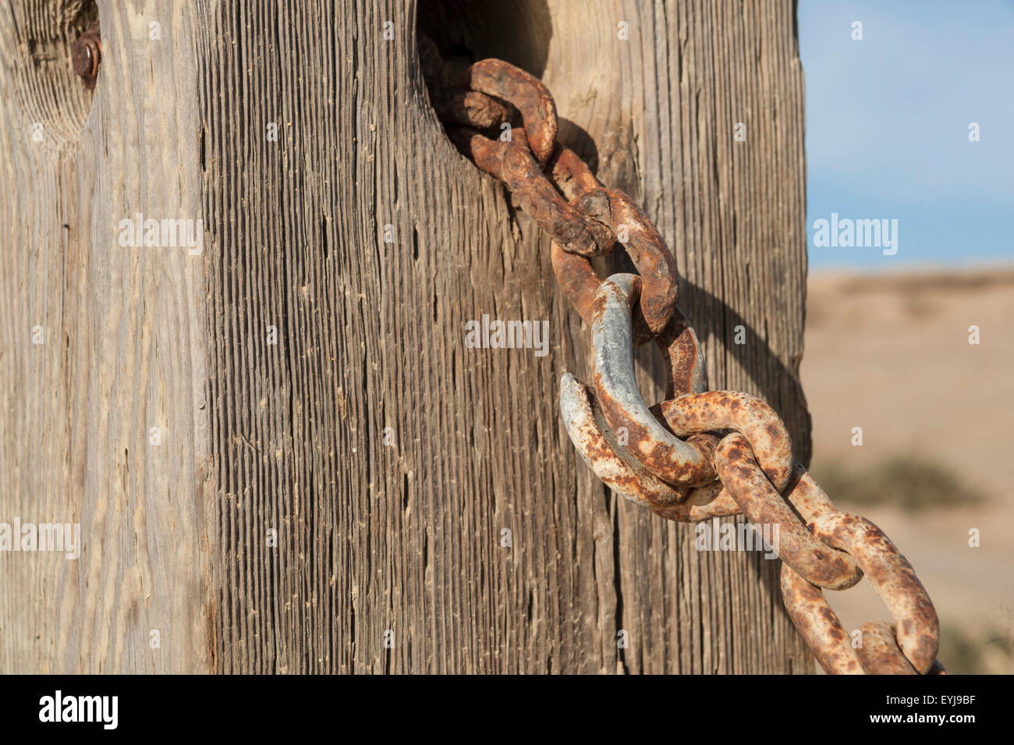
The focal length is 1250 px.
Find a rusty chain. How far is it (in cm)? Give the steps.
Location: (689, 419)
Edges: (425, 39), (891, 672)
Apparent size = √((891 − 425)² + (672 − 39)²) = 786 px
Physical size ≈ 24.0 cm
Depth = focal length × physical size ÷ apparent size = 1250 × 24.0 ÷ 786 = 38.2 cm
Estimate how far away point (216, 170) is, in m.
0.420
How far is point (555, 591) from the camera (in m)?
0.478
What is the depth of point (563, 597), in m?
0.480
